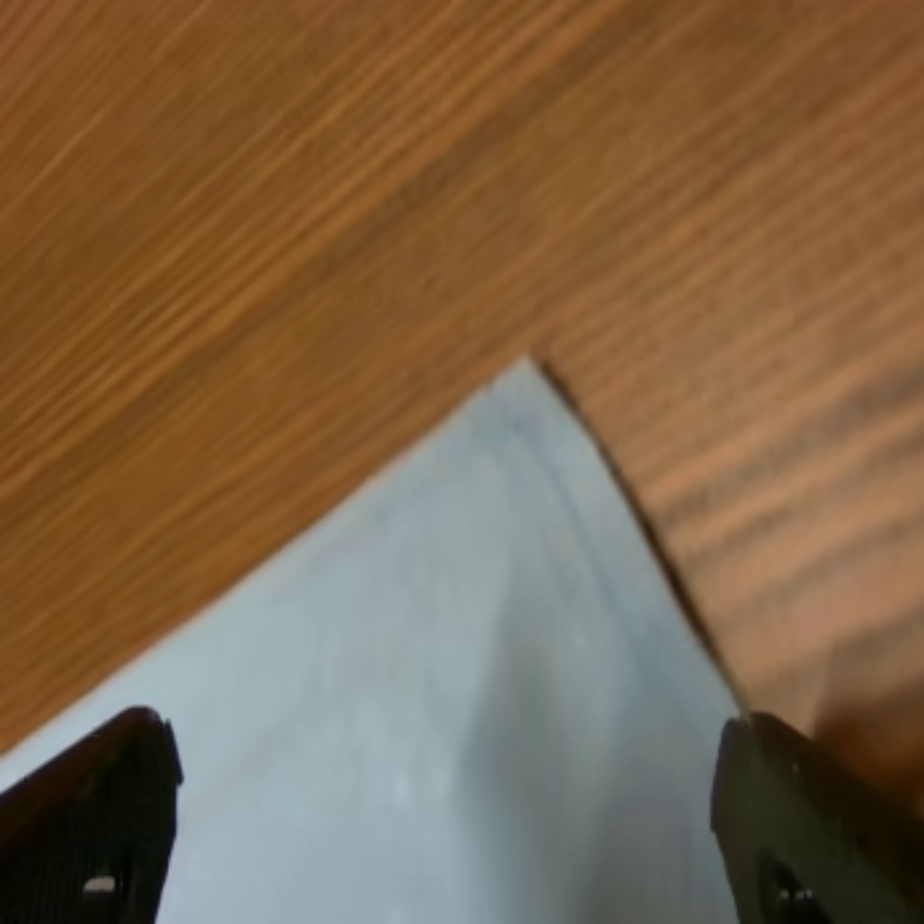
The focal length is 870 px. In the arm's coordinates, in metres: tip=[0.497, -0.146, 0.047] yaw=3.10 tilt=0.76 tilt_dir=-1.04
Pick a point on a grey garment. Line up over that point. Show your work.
Grey garment: at (441, 698)
Going straight down, the gripper lands at: (597, 708)
Error right in the picture ≈ -0.029 m
Error up in the picture ≈ 0.000 m
Picture right, in the arm's axes = (cos(yaw), sin(yaw)) = (cos(3.10), sin(3.10)) = (-0.999, 0.042)
Picture up, in the arm's axes = (-sin(yaw), cos(yaw)) = (-0.042, -0.999)
Move = error right × picture right + error up × picture up = -0.029 × (-0.999, 0.042) + 0.000 × (-0.042, -0.999) = (0.029, -0.001) m
Goal = tip + move = (0.497, -0.146) + (0.029, -0.001) = (0.526, -0.147) m
Distance to move = √(0.029² + (-0.001)²) = 0.029 m
Already lined up (within 0.02 m)? 0.029 ≥ 0.02, so no
